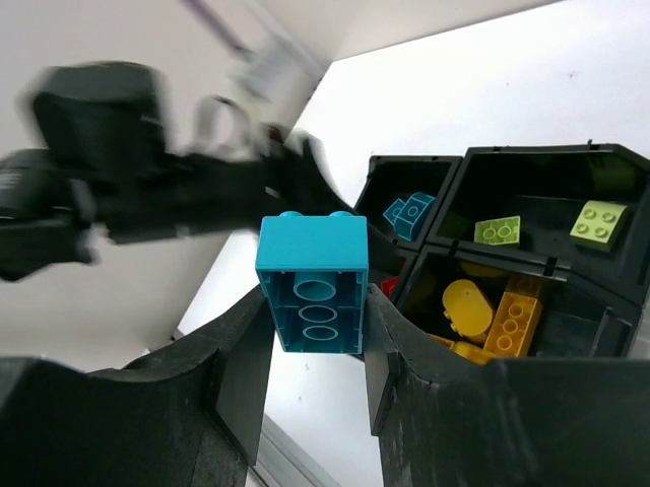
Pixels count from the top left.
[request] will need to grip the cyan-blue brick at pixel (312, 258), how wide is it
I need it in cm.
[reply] ~3.1 centimeters
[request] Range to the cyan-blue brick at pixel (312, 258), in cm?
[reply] ~11.2 centimeters
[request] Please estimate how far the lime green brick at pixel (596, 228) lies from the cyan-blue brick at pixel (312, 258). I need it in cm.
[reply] ~34.6 centimeters
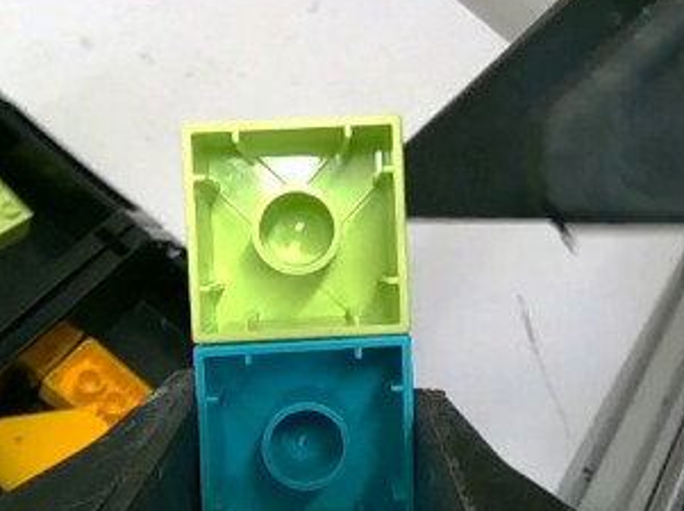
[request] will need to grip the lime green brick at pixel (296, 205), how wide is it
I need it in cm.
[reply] ~3.1 centimeters
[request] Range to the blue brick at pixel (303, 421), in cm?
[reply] ~13.4 centimeters
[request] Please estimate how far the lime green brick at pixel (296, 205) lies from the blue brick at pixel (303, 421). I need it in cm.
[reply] ~3.2 centimeters
